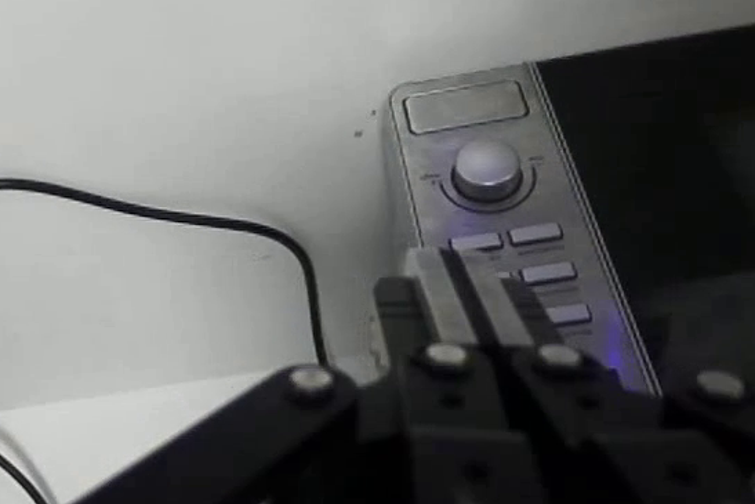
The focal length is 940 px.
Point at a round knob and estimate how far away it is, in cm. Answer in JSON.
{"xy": [489, 167], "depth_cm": 43.9}
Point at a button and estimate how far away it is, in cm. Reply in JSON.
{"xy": [569, 271], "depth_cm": 40.9}
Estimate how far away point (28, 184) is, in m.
0.555
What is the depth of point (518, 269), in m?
0.414
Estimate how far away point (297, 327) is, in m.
0.696
